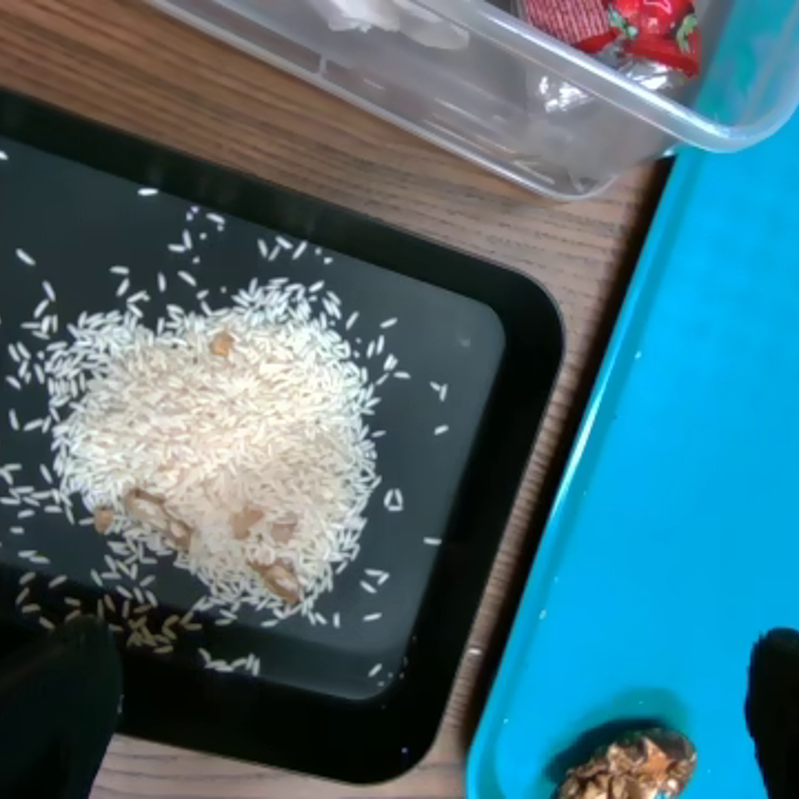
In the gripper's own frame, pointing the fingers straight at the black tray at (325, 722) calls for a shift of 4 cm left and 16 cm down.
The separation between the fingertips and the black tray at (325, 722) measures 20 cm.
